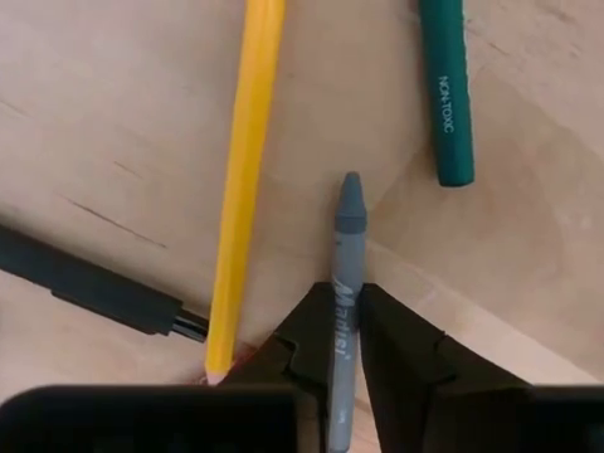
Question: Now find how far the green crayon at pixel (x=447, y=87) is from the black pen at pixel (x=38, y=272).
[1] 3in
[2] 4in
Answer: [2]

Question: what's the real distance the grey crayon at pixel (x=345, y=233) to the yellow pencil at pixel (x=247, y=176)
[1] 1in
[2] 4in
[3] 2in
Answer: [1]

Question: Is the yellow pencil at pixel (x=247, y=176) less than 9in from the camera?
[1] Yes
[2] No
Answer: [1]

